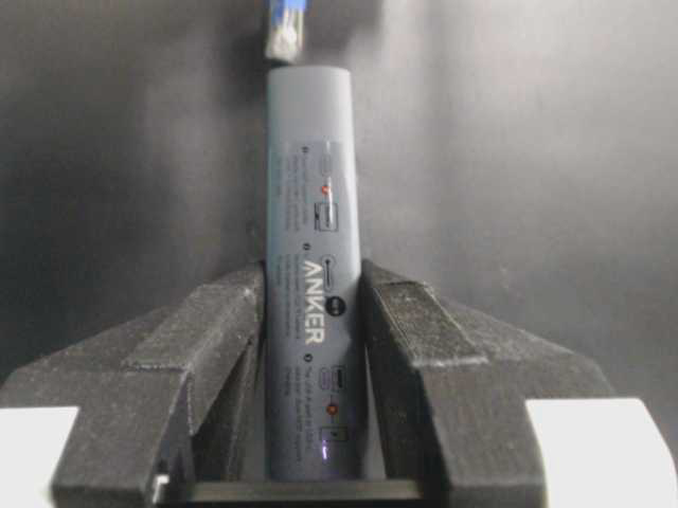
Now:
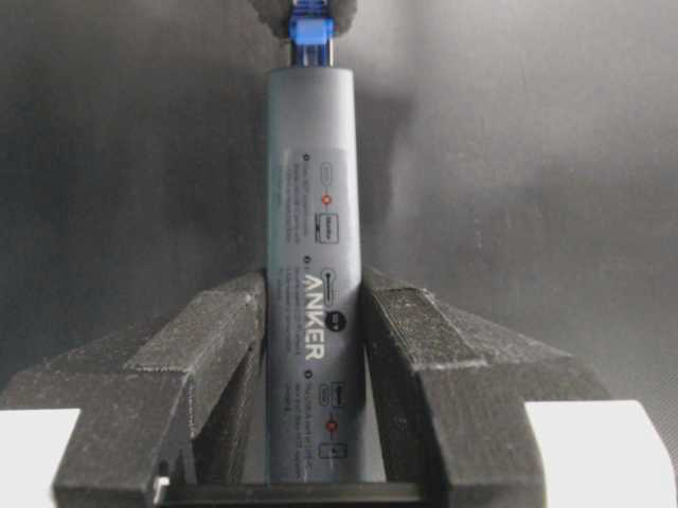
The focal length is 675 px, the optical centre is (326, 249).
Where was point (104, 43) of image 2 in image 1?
out of view
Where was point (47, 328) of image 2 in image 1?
[49, 233]
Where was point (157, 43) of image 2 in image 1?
out of view
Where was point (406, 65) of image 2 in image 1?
[421, 15]
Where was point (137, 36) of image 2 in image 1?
out of view
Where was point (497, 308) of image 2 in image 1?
[498, 249]
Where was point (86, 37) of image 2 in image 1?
out of view
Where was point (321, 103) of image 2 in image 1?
moved
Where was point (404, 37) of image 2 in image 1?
out of view
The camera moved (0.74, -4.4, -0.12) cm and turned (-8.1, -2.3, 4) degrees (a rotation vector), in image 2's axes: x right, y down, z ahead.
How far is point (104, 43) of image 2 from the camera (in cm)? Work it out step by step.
Same point in image 1: out of view, so can't triangulate
Estimated depth ≈ 17.0 cm
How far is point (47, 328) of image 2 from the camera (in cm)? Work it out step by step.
Same point in image 1: (49, 233)
Lens distortion: small
Without the rotation = (49, 233) rotated by (8.1, 2.3, -4) degrees = (73, 156)
Parallax in y = 156 - 328 = -172 px
Pixels from centre = 156 - 249 = -93 px
Depth = (focal length × move down - pixels from centre × move ahead) / parallax = (675 × (-4.4) - (-93) × (-0.12)) / (-172) = (-2970 - 11.16) / (-172) = -2981.16 / (-172) = 17.3 cm
